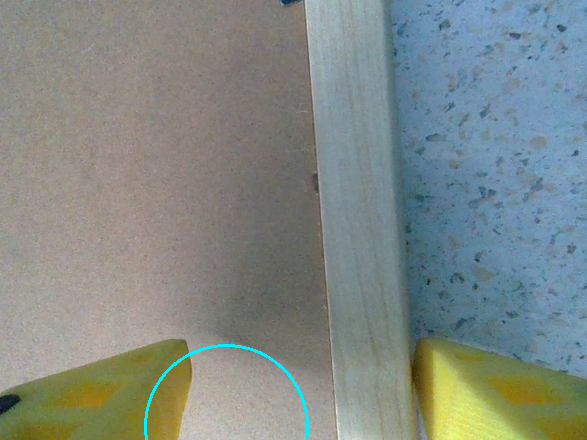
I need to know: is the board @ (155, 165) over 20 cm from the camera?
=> No
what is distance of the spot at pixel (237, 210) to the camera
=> 12.0 cm
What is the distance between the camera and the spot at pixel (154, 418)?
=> 7.2 cm
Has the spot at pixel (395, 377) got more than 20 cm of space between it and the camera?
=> No
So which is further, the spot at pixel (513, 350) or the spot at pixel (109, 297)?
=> The spot at pixel (109, 297)
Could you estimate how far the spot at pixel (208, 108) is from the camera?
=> 12.0 cm
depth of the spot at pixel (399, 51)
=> 10.2 cm
